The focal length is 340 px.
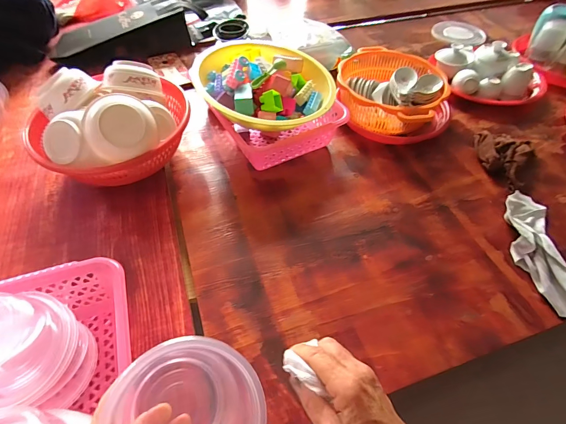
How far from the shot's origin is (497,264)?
1.697 feet

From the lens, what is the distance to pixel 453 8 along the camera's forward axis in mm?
1044

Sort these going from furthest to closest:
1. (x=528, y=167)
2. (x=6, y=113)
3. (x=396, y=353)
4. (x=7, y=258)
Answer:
(x=6, y=113), (x=528, y=167), (x=7, y=258), (x=396, y=353)

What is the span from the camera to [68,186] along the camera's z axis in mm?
592

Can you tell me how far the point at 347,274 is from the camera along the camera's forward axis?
1.637 ft

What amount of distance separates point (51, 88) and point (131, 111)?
6.72 inches

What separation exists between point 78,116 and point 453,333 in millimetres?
607

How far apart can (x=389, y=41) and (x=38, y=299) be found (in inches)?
40.00

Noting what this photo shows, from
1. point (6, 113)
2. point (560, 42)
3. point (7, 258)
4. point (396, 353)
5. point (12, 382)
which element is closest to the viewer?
point (12, 382)

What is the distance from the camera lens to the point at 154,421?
0.286 meters

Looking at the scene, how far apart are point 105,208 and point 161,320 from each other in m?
0.229

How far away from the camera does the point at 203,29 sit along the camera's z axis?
944mm

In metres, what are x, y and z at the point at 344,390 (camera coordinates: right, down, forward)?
(0.048, 0.142, 0.269)

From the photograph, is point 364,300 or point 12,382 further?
point 364,300

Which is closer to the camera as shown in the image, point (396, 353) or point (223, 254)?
point (396, 353)

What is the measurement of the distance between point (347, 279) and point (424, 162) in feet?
0.985

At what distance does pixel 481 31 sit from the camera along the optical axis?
0.977 metres

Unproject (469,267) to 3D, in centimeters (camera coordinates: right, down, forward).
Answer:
(27.8, 8.3, 50.9)

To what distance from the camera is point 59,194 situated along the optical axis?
58.0 cm

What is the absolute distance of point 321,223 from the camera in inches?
21.81

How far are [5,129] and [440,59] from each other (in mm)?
967

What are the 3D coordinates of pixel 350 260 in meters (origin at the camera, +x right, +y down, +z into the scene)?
(0.102, 0.073, 0.513)

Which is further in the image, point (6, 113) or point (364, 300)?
point (6, 113)
